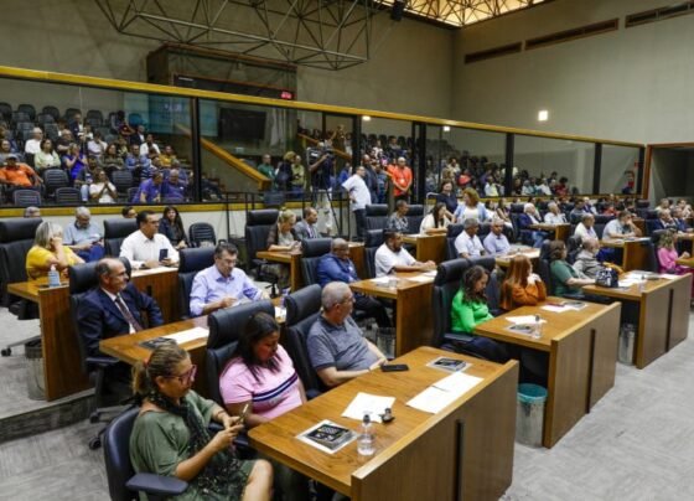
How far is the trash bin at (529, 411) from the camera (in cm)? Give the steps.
Endpoints: (533, 383), (527, 445)
Actual size ≈ 39.2 cm
Apparent size = √((533 - 527)² + (445 - 383)²) = 62 px
Focal length ≈ 520 px
Distance = focal length · actual size / apparent size = 520 · 39.2 / 62 = 328.8 cm
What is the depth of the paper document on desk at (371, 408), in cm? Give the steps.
Endpoints: (342, 415), (395, 398)
Actual size ≈ 24.7 cm
Apparent size = √((395 - 342)² + (415 - 398)²) = 56 px
Distance = focal length · actual size / apparent size = 520 · 24.7 / 56 = 229.4 cm
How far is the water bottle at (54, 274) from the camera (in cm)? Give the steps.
Endpoints: (54, 265), (55, 287)
Actual size ≈ 15.5 cm
Apparent size = √((55 - 54)² + (287 - 265)²) = 22 px
Distance = focal length · actual size / apparent size = 520 · 15.5 / 22 = 366.4 cm
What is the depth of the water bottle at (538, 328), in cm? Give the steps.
Endpoints: (539, 315), (536, 338)
Actual size ≈ 15.1 cm
Apparent size = √((539 - 536)² + (338 - 315)²) = 23 px
Distance = focal length · actual size / apparent size = 520 · 15.1 / 23 = 341.4 cm
